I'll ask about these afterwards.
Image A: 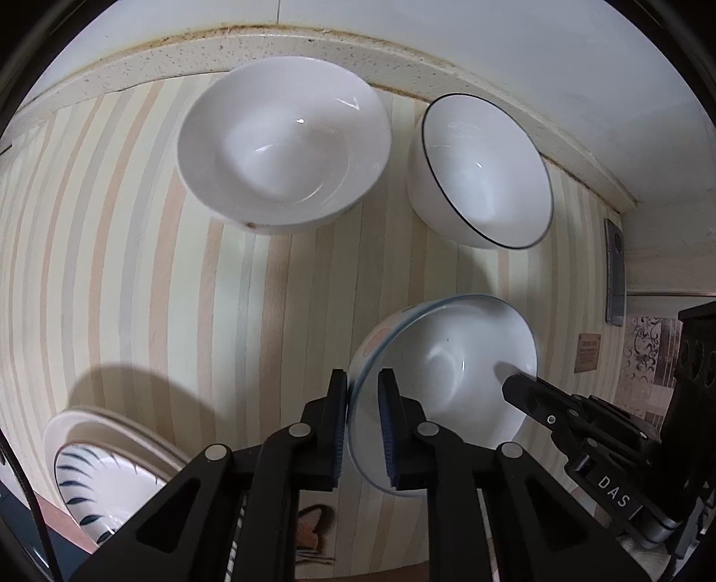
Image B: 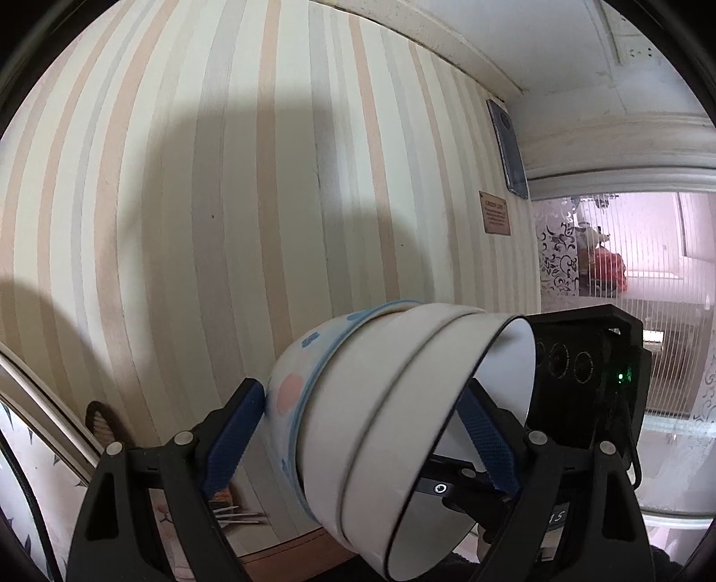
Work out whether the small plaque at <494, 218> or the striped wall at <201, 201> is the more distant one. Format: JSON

{"value": "small plaque"}

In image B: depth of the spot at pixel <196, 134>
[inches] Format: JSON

{"value_in": 5.2}

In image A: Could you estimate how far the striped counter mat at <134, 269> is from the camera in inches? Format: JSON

{"value_in": 6.7}

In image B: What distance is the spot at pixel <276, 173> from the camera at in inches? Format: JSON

{"value_in": 6.7}

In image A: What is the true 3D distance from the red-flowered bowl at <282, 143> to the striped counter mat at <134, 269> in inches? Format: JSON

{"value_in": 6.3}

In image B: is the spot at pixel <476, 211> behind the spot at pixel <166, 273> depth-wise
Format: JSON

{"value": true}

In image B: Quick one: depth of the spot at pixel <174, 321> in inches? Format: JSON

{"value_in": 5.5}

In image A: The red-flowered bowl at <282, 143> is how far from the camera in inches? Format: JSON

{"value_in": 7.4}

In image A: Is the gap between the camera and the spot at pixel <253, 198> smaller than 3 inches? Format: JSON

{"value": false}

